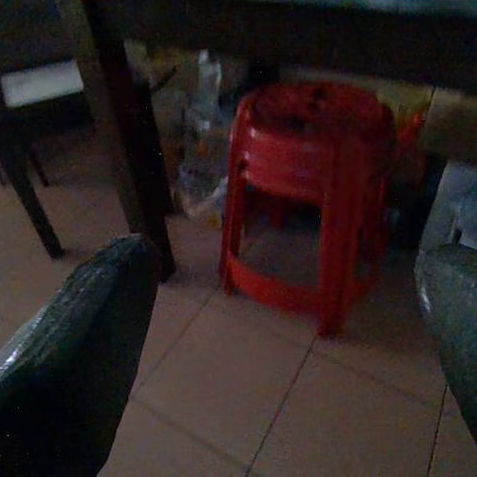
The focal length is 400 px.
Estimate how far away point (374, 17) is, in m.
0.408
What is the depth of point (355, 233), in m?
0.730
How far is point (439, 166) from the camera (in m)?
0.941
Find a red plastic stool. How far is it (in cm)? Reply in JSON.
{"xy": [313, 143], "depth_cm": 64.8}
